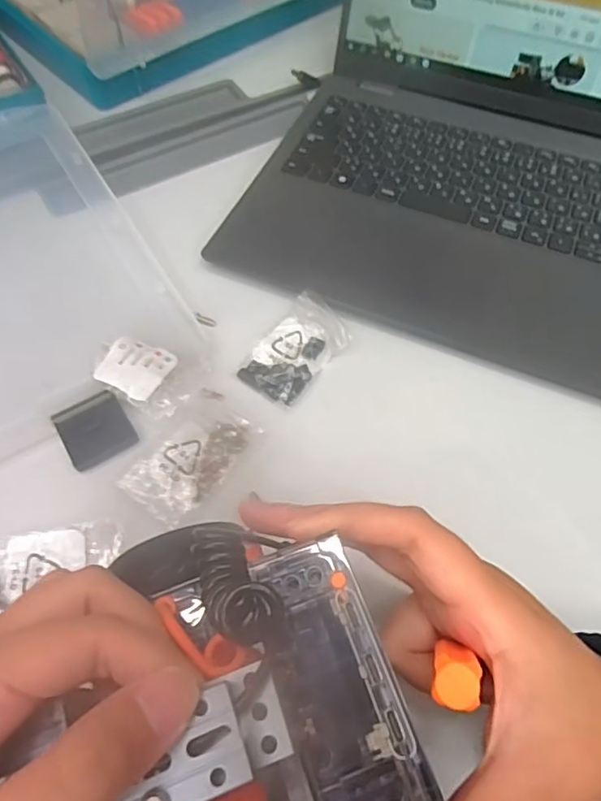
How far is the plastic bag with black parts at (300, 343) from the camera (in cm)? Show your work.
Edges: (332, 310), (259, 394)
Actual span ≈ 6.8 cm
Span in the image = √((332 - 259)² + (394 - 310)²) = 111 px
Focal length ≈ 550 px
Distance = focal length × actual span / span in the image = 550 × 6.8 / 111 = 33.7 cm
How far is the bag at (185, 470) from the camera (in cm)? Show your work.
Edges: (144, 509), (238, 416)
Actual span ≈ 7.3 cm
Span in the image = √((238 - 144)² + (509 - 416)²) = 132 px
Distance = focal length × actual span / span in the image = 550 × 7.3 / 132 = 30.4 cm
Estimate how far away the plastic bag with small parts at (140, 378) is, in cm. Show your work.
Edges: (105, 350), (162, 386)
Actual span ≈ 4.0 cm
Span in the image = √((162 - 105)² + (386 - 350)²) = 67 px
Distance = focal length × actual span / span in the image = 550 × 4.0 / 67 = 32.8 cm
